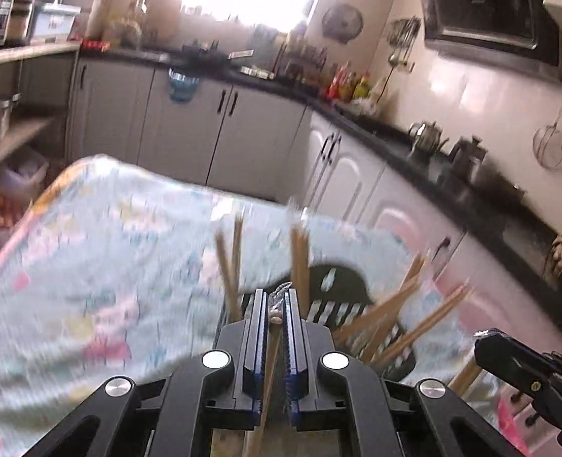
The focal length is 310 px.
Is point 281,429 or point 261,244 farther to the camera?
point 261,244

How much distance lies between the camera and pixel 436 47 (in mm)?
1349

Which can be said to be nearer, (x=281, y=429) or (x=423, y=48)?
(x=281, y=429)

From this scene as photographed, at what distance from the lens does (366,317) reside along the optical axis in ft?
0.846

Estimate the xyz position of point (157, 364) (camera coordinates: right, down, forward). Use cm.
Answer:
(-12.6, 14.0, 28.2)

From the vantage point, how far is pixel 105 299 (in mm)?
328

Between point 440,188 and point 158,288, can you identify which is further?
point 440,188

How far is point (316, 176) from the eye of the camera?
1418 millimetres

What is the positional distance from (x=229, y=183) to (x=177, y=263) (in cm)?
138.6

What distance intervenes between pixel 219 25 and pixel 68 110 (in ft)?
3.648

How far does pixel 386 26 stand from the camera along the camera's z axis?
1.852 m

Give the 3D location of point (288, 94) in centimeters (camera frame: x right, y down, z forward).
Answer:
(4.3, -70.9, 154.9)

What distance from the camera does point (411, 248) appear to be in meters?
0.794

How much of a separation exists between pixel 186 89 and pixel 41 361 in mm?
1399

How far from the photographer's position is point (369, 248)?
0.680 m

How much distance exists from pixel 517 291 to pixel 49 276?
2.547ft

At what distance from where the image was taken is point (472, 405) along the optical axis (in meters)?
0.345

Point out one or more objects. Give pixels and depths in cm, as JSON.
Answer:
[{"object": "patterned table", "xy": [36, 308], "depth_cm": 26.9}]
